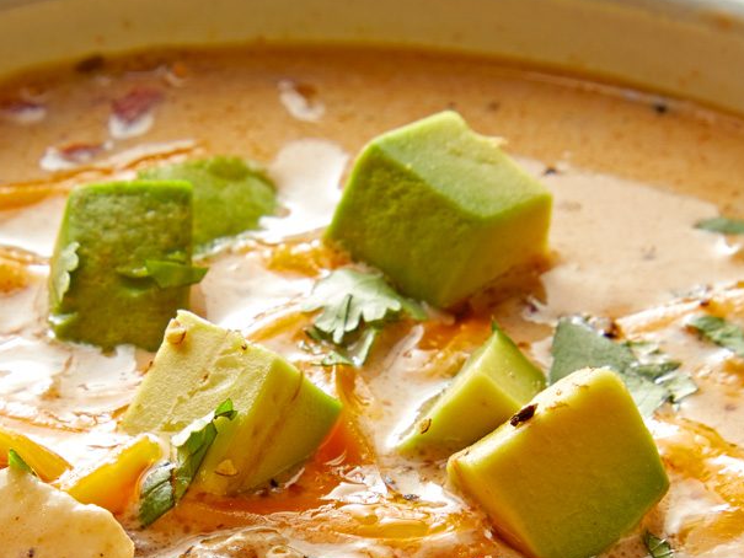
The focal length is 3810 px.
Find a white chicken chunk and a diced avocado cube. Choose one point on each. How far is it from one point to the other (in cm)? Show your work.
White chicken chunk: pixel (28, 553), depth ≈ 32.0 cm
Diced avocado cube: pixel (566, 470), depth ≈ 32.4 cm
Difference across the image ≈ 4.6 cm
Depth difference = 32.4 - 32.0 = 0.4 cm
Total distance = √(difference across the image² + depth difference²) = √(4.6² + 0.4²) = 4.6 cm
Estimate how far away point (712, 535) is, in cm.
32.9
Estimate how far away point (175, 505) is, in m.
0.330
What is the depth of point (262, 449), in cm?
33.1
